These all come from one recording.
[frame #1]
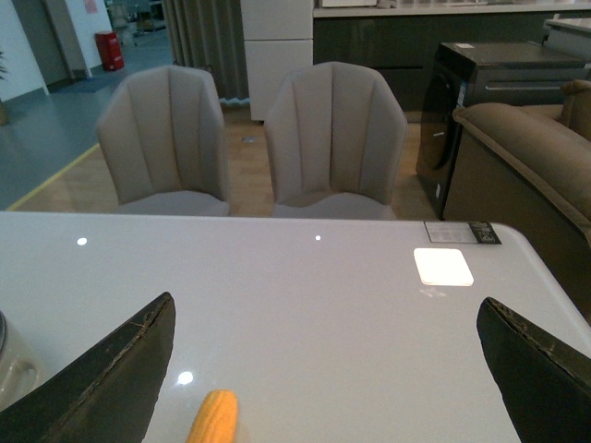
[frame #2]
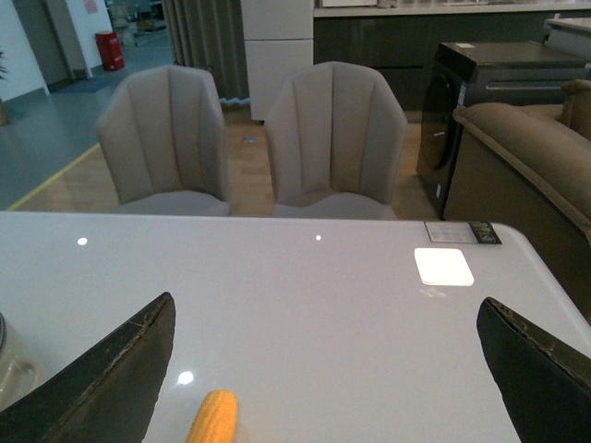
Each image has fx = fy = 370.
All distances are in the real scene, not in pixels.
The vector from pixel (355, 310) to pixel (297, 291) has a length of 4 inches.
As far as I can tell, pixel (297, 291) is 24 inches from the camera.
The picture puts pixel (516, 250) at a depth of 28 inches.
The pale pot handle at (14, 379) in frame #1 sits 14 inches from the camera.
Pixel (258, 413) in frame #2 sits 17 inches from the camera.
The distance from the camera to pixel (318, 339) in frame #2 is 21 inches.
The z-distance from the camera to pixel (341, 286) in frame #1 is 25 inches.
